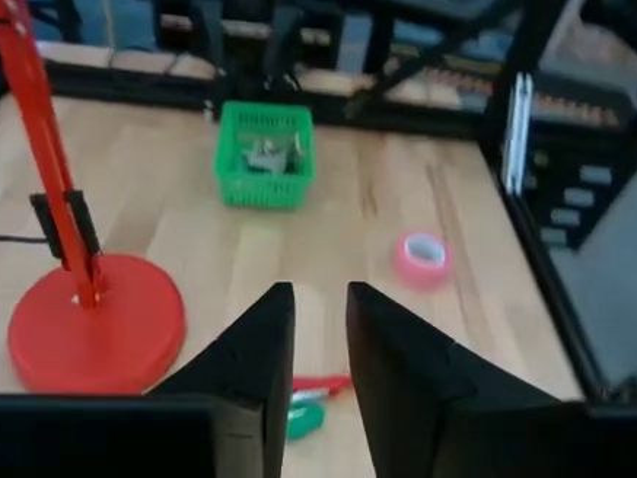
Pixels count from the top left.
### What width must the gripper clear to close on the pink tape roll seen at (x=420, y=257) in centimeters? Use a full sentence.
Edge to edge, the pink tape roll seen at (x=420, y=257) spans 5.8 centimeters.

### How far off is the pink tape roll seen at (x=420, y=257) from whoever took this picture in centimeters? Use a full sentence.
Along the camera's viewing axis, the pink tape roll seen at (x=420, y=257) is 52.4 centimeters out.

